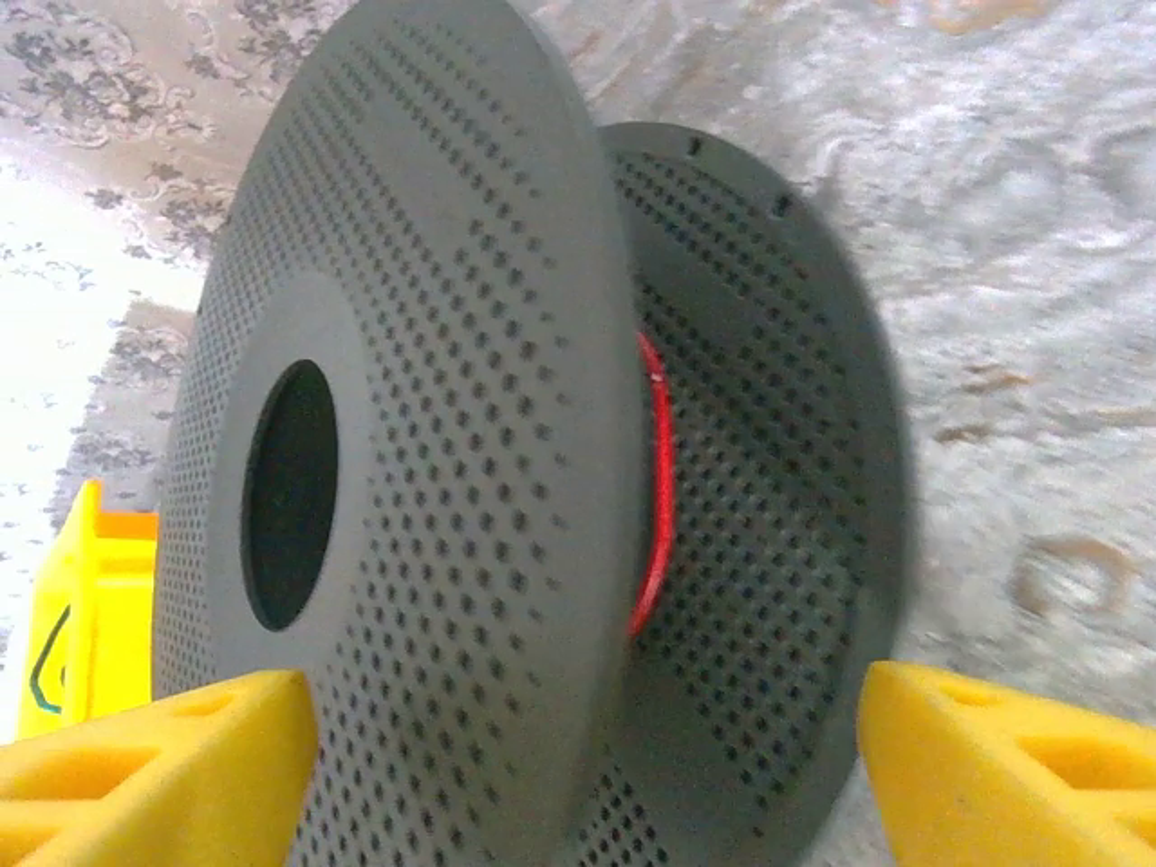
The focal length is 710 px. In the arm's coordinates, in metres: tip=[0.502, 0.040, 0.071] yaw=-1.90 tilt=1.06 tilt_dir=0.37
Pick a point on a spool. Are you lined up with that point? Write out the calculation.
Spool: pixel (454, 400)
Spot straight below the gripper: (588, 701)
Gap right in the image ≈ -0.003 m
Gap up in the image ≈ 0.039 m
Image right, in the arm's axes = (cos(yaw), sin(yaw)) = (cos(-1.90), sin(-1.90)) = (-0.323, -0.946)
Image up, in the arm's axes = (-sin(yaw), cos(yaw)) = (0.946, -0.323)
Move = gap right · image right + gap up · image up = -0.003 · (-0.323, -0.946) + 0.039 · (0.946, -0.323) = (0.038, -0.010) m
Target = tip + move = (0.502, 0.040) + (0.038, -0.010) = (0.540, 0.030) m
Distance to move = √(0.038² + (-0.010)²) = 0.039 m
Lined up (within 0.02 m)? 0.039 ≥ 0.02, so no
